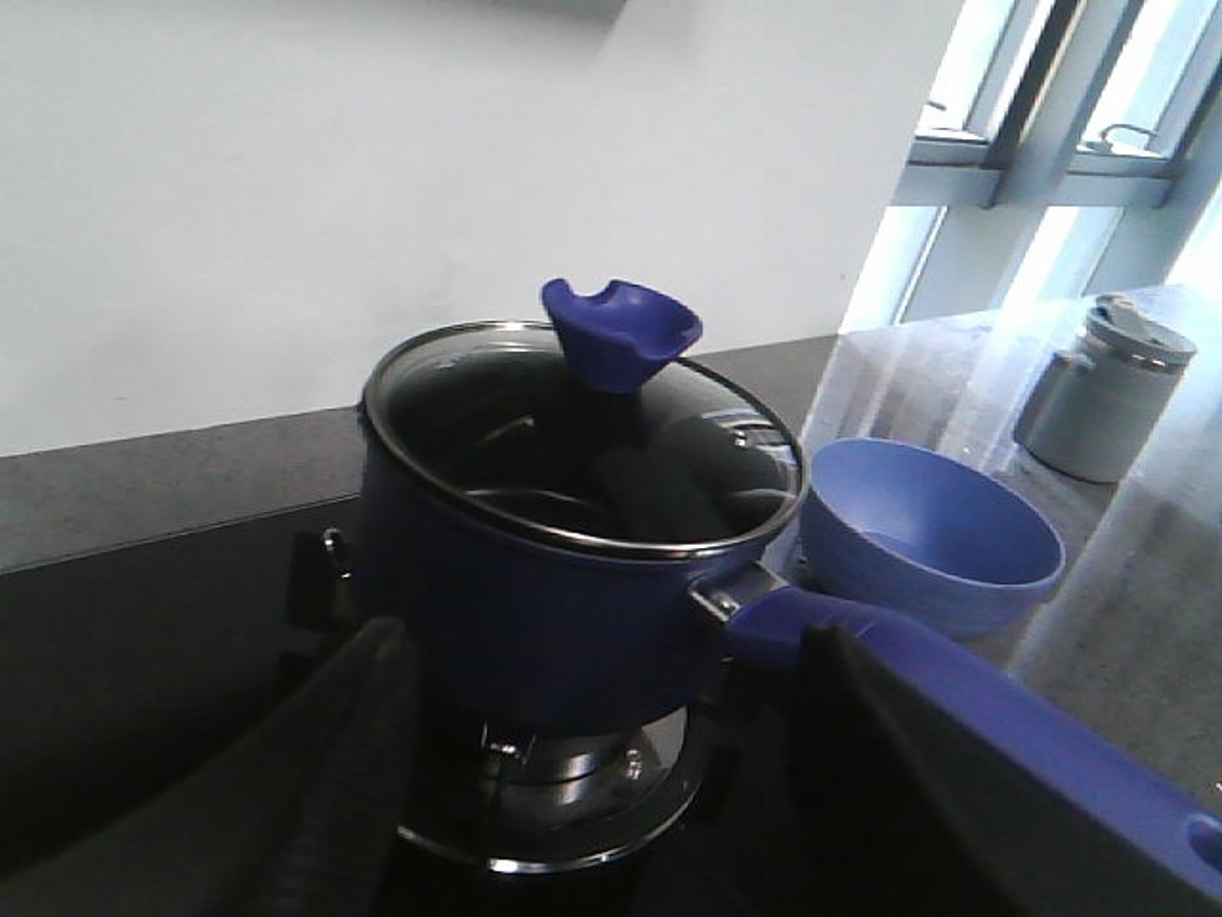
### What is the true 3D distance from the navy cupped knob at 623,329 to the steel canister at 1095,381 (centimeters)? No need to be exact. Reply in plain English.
The distance from the navy cupped knob at 623,329 to the steel canister at 1095,381 is 54 cm.

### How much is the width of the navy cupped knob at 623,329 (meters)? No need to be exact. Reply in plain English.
The breadth of the navy cupped knob at 623,329 is about 0.05 m.

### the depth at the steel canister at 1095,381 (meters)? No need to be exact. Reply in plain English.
From the viewpoint of this photo, the steel canister at 1095,381 is 0.74 m away.

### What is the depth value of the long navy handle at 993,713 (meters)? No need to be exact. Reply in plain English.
From where the picture was taken, the long navy handle at 993,713 is about 0.22 m away.

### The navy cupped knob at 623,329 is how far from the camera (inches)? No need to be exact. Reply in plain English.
The range from the camera to the navy cupped knob at 623,329 is 14 in.

